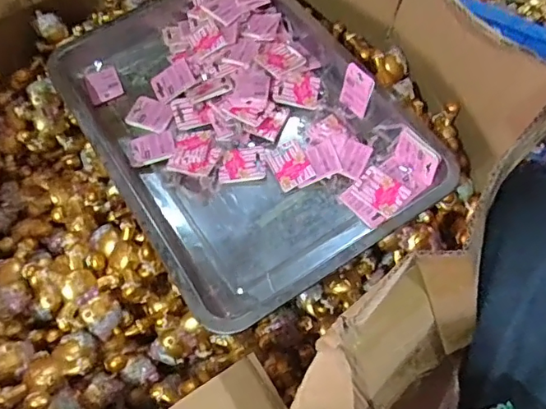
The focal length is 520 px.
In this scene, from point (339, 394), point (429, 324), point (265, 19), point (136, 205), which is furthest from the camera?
point (265, 19)

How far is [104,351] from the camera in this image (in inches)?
23.64

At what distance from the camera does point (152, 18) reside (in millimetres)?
769

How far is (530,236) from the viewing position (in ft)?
1.67

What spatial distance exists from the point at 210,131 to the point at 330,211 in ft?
0.62

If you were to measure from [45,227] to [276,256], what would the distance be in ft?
1.04

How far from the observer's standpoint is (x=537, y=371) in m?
0.43

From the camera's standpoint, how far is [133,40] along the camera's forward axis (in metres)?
0.77

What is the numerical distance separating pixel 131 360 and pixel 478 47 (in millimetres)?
546

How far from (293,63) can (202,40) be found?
0.14m

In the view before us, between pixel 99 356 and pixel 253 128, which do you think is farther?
pixel 253 128

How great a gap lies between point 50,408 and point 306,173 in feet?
1.23

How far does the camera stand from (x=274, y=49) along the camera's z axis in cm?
70.5

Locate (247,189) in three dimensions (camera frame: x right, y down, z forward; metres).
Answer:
(-0.031, -0.019, 0.633)

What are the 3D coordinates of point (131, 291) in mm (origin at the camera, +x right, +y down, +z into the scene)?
(-163, 101, 605)

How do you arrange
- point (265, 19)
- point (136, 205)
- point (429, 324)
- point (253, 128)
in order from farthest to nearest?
point (265, 19)
point (253, 128)
point (136, 205)
point (429, 324)

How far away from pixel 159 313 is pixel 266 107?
29.2 centimetres

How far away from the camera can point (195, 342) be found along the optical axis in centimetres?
64.4

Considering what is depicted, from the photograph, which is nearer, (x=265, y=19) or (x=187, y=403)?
(x=187, y=403)

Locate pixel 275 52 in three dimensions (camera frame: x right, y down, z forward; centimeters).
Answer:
(0.3, -20.6, 69.9)

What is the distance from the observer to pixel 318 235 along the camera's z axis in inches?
23.58

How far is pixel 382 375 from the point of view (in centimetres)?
47.4

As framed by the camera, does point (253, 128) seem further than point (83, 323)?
Yes
